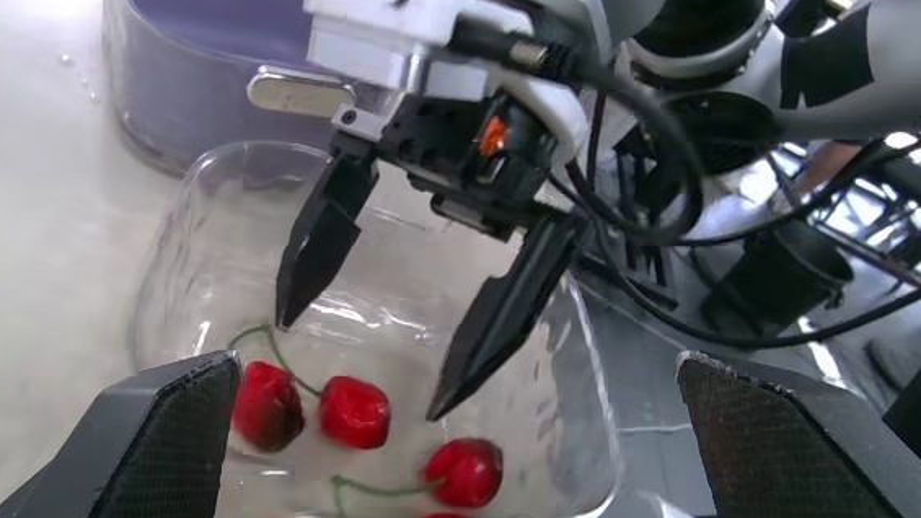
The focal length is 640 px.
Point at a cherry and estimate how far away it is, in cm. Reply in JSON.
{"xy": [266, 409], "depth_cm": 22.7}
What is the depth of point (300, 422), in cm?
24.0
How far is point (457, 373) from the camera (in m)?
0.214
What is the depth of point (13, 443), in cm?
20.4
